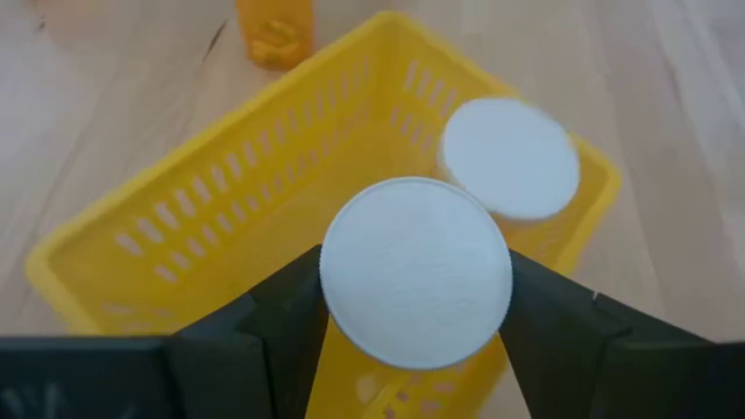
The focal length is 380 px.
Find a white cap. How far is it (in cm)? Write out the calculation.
Position in the image: (417, 265)
Endpoints: (320, 272), (511, 272)
Size in pixels = 511 − 320 = 191 px
Actual size ≈ 4.6 cm
Distance from the camera = focal length × actual size / size in pixels = 380 × 4.6 / 191 = 9.2 cm
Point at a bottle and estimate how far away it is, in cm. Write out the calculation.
Position in the image: (275, 21)
Endpoints: (243, 34), (312, 34)
Size in pixels = 312 − 243 = 69 px
Actual size ≈ 3.5 cm
Distance from the camera = focal length × actual size / size in pixels = 380 × 3.5 / 69 = 19.3 cm
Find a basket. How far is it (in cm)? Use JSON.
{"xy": [218, 214], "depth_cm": 14.0}
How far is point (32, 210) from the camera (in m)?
0.158
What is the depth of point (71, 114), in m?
0.179
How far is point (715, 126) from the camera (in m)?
0.236
